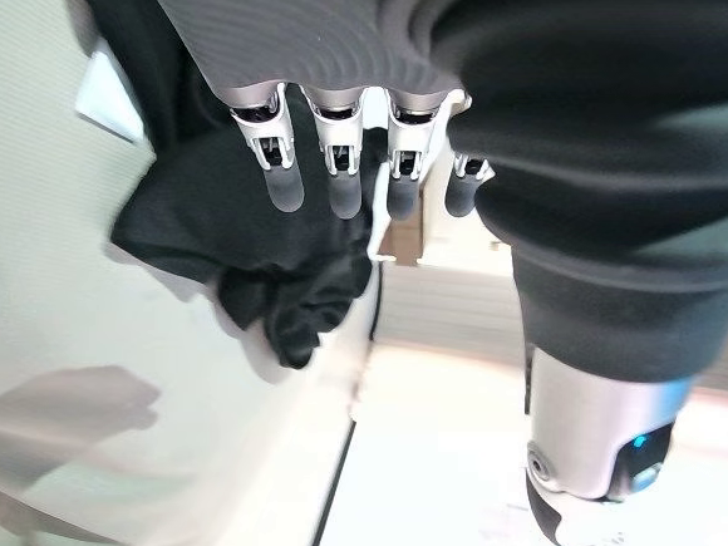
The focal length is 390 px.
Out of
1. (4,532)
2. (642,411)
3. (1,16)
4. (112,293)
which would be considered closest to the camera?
(642,411)

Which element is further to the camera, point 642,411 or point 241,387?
point 241,387

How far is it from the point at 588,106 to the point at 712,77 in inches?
0.46

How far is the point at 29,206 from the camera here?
20.0 cm

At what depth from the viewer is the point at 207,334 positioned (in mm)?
311

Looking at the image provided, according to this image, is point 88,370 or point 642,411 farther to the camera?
point 88,370

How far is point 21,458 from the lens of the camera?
10.61 inches

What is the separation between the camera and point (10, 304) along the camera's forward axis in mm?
210

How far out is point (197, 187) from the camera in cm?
23.5

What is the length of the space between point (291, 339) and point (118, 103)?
0.734 feet

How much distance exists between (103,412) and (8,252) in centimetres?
12.9

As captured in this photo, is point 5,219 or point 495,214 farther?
point 5,219

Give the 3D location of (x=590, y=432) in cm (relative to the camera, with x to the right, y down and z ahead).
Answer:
(3.9, 2.8, 6.6)

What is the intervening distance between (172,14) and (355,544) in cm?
232.2

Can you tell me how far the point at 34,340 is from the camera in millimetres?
224

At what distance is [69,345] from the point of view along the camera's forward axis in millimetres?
237

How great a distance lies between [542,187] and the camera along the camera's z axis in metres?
0.06

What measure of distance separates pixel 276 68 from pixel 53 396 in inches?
10.69

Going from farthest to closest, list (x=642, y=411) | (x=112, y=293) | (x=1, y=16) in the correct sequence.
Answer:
(x=112, y=293) → (x=1, y=16) → (x=642, y=411)

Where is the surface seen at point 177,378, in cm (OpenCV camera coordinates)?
(-14.4, 8.2, 30.0)

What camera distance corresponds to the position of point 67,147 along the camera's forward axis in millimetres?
204

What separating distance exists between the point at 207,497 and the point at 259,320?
18.9 cm

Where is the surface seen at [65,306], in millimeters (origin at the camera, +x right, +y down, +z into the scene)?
(-173, 20, 227)
